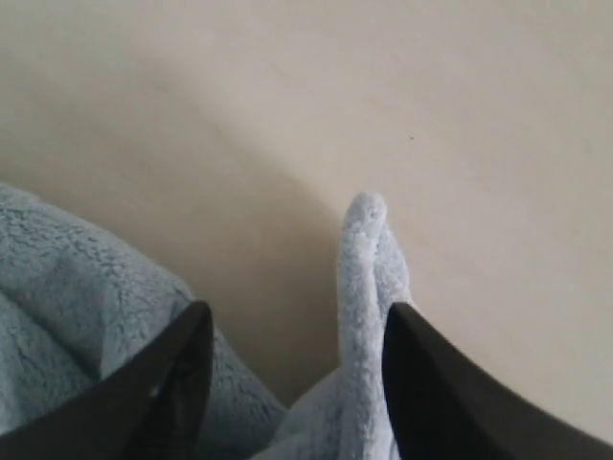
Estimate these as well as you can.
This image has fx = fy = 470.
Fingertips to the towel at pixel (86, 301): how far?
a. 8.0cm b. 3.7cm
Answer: a
